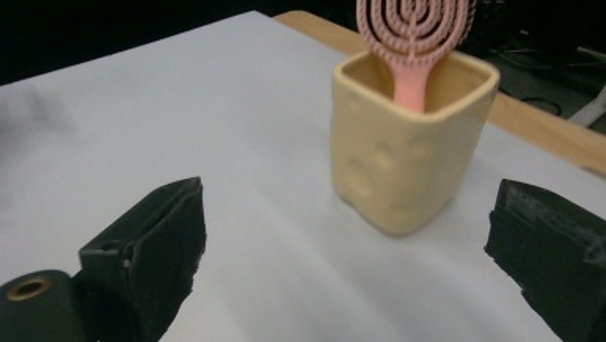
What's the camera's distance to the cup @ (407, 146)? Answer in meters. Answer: 0.189m.
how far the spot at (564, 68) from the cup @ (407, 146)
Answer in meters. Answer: 1.936m.
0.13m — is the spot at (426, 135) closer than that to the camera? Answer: Nope.
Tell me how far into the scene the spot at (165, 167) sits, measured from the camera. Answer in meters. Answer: 0.324m.
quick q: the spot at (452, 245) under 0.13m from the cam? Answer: Nope.
